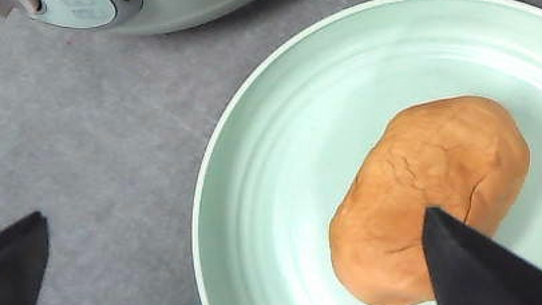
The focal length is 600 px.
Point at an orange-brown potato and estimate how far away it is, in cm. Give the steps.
Position in the image: (453, 154)
Edge pixels: (361, 298), (493, 100)
Apparent size = sqrt((493 - 361)^2 + (298 - 100)^2) = 238 px
Physical size: about 9.0 cm
Distance = focal length * physical size / apparent size = 600 * 9.0 / 238 = 22.7 cm
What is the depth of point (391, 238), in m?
0.22
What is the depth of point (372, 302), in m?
0.22
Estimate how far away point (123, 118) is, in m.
0.34
